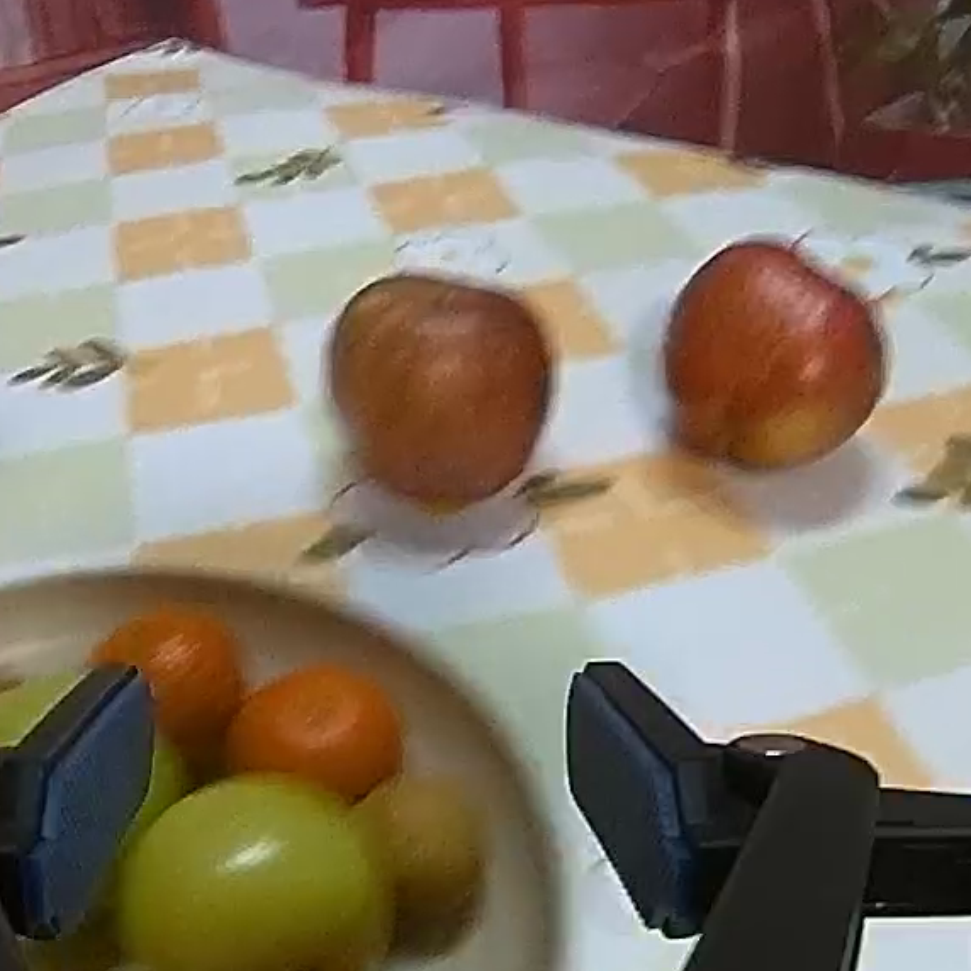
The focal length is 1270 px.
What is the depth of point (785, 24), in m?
1.024
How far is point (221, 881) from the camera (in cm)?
20.1
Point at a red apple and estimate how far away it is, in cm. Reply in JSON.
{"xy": [769, 348], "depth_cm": 32.4}
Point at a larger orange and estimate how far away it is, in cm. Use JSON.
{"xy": [326, 724], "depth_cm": 25.1}
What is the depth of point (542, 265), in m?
0.474
